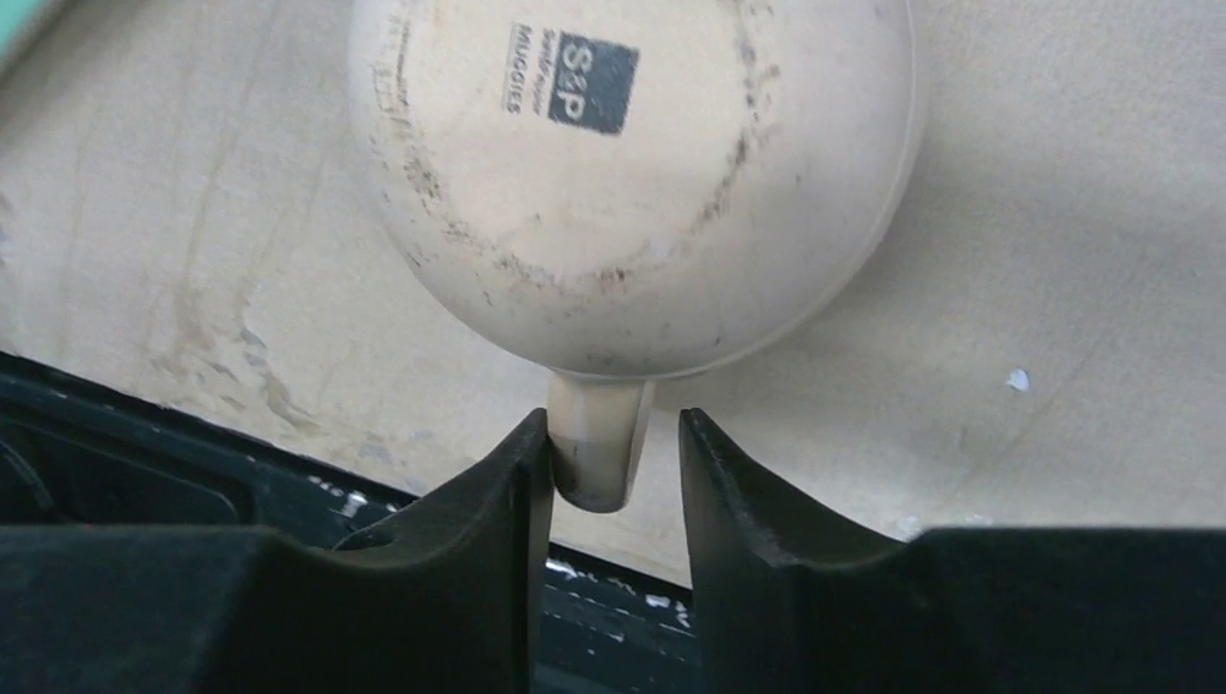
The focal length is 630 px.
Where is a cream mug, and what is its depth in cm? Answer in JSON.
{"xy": [641, 158], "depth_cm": 8.6}
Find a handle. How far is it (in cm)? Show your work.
Location: (597, 408)
Opposite edges: (552, 440), (641, 449)
Apparent size = √((641 - 552)² + (449 - 440)²) = 89 px
True size ≈ 1.8 cm
Distance from the camera = focal length · true size / apparent size = 630 · 1.8 / 89 = 12.7 cm
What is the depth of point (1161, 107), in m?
0.141
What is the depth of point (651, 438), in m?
0.191
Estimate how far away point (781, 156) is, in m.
0.086
